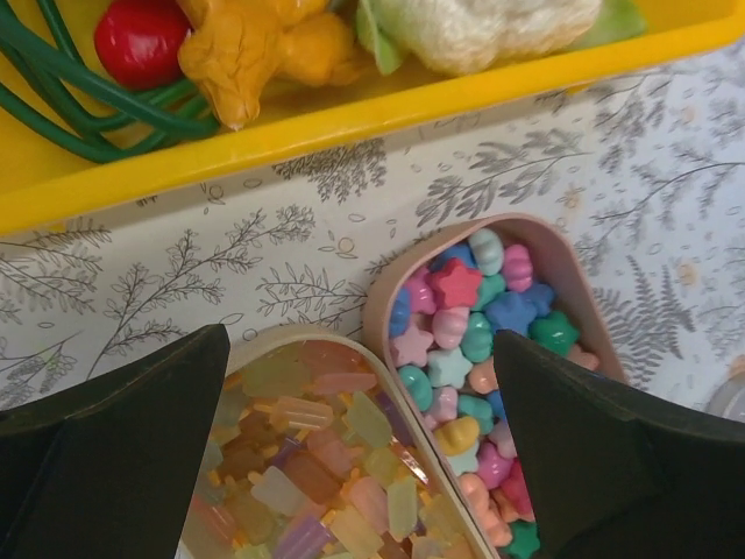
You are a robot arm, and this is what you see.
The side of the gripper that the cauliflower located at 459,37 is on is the right.
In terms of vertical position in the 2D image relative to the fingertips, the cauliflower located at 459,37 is further up.
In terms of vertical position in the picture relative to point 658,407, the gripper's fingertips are further up.
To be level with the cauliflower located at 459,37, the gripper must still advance 0.099 metres.
